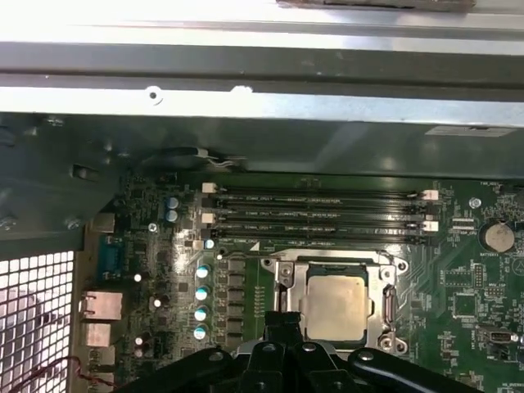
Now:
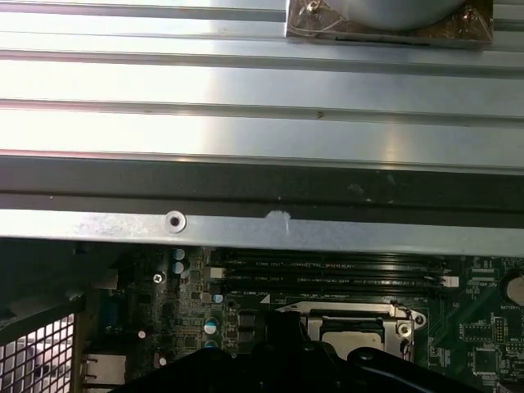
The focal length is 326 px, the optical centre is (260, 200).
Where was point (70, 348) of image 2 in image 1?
[69, 283]
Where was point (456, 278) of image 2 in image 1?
[436, 223]
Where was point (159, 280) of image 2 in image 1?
[154, 229]
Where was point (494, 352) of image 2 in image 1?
[473, 296]
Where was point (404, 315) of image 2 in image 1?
[387, 261]
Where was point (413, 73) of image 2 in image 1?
[398, 35]
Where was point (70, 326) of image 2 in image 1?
[70, 262]
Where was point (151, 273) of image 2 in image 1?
[146, 223]
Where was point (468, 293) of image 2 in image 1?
[449, 241]
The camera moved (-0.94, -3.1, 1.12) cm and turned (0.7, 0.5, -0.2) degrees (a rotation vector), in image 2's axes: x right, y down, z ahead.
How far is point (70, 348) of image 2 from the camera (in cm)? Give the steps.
Same point in image 1: (69, 283)
Lens distortion: small
With the camera's turn undone = (69, 283) rotated by (-0.7, -0.5, 0.2) degrees = (64, 287)
Disparity in y = 287 - 348 = -61 px
Pixels from centre = 287 - 200 = 87 px
Depth = (focal length × move down - pixels from centre × move ahead) / disparity = (326 × (-3.1) - 87 × 1.12) / (-61) = (-1010.6 - 97.44) / (-61) = -1108.04 / (-61) = 18.2 cm
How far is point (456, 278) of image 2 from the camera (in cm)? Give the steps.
Same point in image 1: (436, 223)
Lens distortion: small
With the camera's turn undone = (436, 223) rotated by (-0.7, -0.5, 0.2) degrees = (432, 227)
Disparity in y = 227 - 278 = -51 px
Pixels from centre = 227 - 200 = 27 px
Depth = (focal length × move down - pixels from centre × move ahead) / disparity = (326 × (-3.1) - 27 × 1.12) / (-51) = (-1010.6 - 30.24) / (-51) = -1040.84 / (-51) = 20.4 cm
